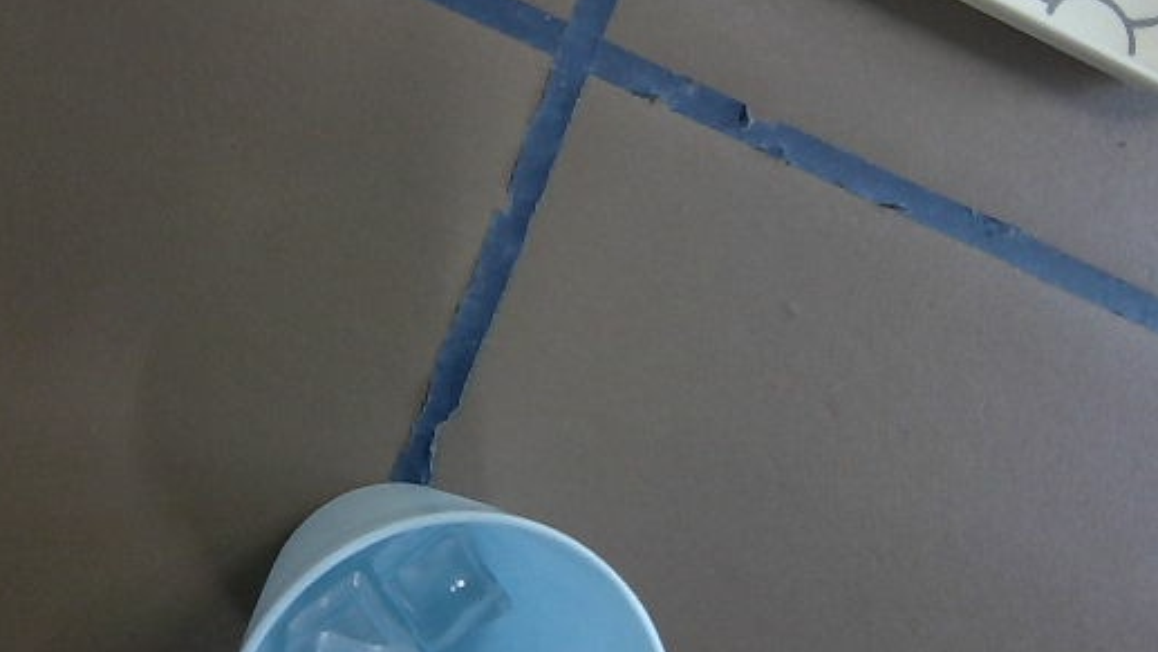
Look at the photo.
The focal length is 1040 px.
Query: Ignore everything else; how wide is the ice cube at pixel 440,583 (millimetres)? Reply in plain English.
Result: 22mm or so.
